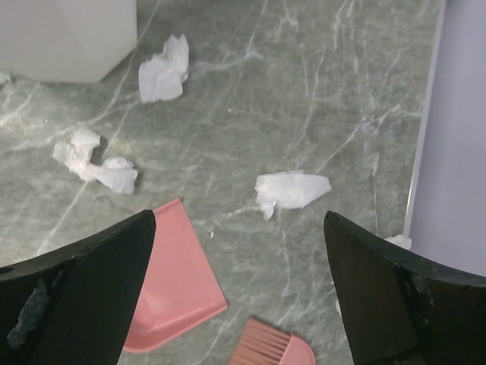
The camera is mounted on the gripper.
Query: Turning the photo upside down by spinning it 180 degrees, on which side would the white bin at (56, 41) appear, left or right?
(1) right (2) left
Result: 1
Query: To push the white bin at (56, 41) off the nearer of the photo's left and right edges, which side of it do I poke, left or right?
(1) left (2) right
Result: 2
